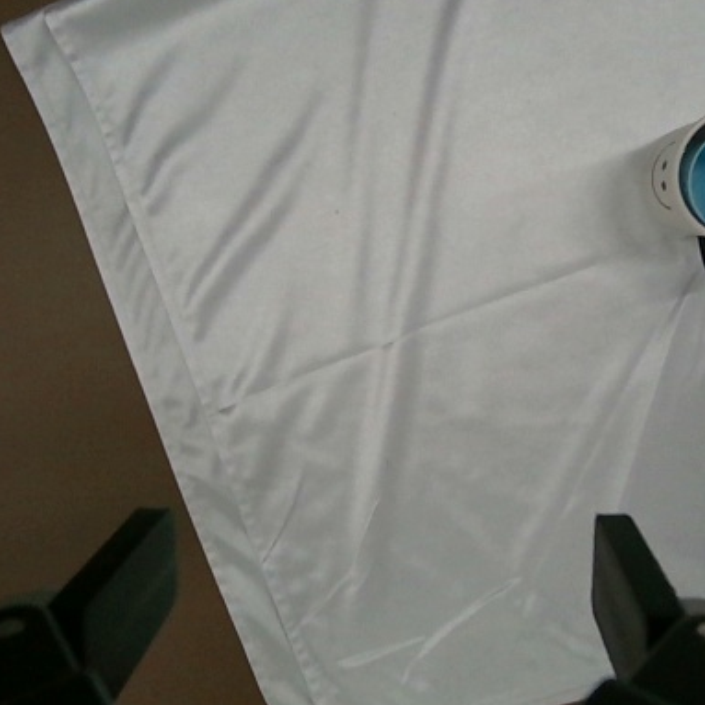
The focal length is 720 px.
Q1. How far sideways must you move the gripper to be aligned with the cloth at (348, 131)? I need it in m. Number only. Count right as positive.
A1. -0.056

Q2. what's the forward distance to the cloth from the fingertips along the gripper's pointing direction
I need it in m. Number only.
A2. 0.422

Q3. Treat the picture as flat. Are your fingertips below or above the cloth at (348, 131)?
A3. below

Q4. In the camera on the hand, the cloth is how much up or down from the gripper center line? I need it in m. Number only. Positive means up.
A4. +0.142

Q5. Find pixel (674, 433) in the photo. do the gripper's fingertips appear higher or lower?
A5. lower

